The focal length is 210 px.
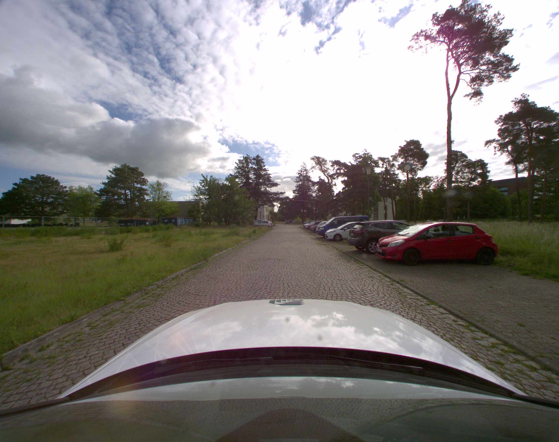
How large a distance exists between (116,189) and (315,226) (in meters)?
73.1

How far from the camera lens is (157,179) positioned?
68603 millimetres

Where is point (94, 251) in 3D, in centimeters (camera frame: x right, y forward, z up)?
(-976, 1079, -162)

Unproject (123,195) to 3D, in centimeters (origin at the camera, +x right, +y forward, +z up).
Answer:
(-4776, 6262, 719)

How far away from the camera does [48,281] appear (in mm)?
4969

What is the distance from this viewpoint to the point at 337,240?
1634 cm

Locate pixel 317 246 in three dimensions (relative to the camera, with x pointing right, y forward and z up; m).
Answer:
(2.17, 13.16, -1.63)

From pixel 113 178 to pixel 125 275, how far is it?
7258 cm

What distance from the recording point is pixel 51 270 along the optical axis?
641 centimetres

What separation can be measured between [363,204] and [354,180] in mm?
12917

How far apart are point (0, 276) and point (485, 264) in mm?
14929

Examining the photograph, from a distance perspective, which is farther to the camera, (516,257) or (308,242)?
(308,242)

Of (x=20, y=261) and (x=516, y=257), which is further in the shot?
(x=20, y=261)

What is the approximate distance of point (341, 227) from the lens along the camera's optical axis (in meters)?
16.5

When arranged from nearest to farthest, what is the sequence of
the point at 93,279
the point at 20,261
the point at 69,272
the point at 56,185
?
the point at 93,279 < the point at 69,272 < the point at 20,261 < the point at 56,185

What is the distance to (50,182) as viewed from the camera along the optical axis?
68.2m

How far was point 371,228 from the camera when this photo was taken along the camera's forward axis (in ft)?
33.1

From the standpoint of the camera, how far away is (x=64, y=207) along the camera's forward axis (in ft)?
224

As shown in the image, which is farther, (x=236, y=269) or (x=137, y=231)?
(x=137, y=231)

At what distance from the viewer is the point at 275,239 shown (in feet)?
57.0

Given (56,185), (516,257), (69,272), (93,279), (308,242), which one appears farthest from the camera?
(56,185)

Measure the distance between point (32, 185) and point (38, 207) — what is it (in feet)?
28.8

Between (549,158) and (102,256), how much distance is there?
5932 centimetres
